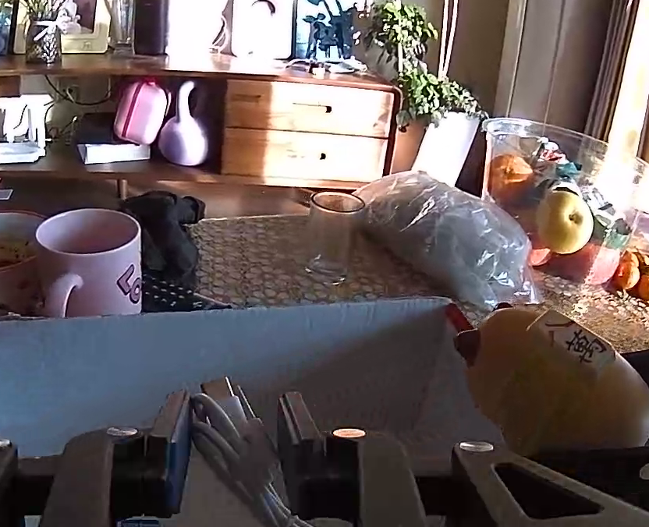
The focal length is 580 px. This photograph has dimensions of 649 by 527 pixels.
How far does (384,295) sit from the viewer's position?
0.580 meters

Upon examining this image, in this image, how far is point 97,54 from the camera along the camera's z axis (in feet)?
5.702

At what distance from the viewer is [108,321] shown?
0.957ft

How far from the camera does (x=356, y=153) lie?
5.859 ft

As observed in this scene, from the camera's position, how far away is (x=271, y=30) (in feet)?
6.168

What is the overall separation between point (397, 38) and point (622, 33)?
72.3 centimetres

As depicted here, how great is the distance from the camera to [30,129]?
68.82 inches

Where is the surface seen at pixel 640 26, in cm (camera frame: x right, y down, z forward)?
(97.2, -69.3, 146.2)

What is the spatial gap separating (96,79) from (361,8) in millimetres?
913

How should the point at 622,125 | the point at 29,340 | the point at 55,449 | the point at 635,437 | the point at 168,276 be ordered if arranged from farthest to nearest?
the point at 622,125 → the point at 168,276 → the point at 55,449 → the point at 29,340 → the point at 635,437

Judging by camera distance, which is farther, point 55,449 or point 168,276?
point 168,276

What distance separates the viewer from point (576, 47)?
5.363 feet

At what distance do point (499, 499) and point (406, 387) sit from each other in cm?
30.6

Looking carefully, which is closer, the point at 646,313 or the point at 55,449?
the point at 55,449

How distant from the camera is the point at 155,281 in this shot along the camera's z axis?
512mm

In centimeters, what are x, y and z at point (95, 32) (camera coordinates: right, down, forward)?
(-73.7, -77.5, 172.3)

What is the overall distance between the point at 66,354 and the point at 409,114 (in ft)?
5.178

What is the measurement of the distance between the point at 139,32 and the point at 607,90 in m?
1.488

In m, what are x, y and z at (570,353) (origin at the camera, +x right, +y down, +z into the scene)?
(0.078, 0.028, 0.172)

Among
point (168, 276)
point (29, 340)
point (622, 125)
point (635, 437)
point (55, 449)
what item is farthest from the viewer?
point (622, 125)

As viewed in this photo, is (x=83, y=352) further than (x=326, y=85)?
No

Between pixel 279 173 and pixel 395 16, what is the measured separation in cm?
62.9

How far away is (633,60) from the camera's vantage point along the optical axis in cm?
150.2
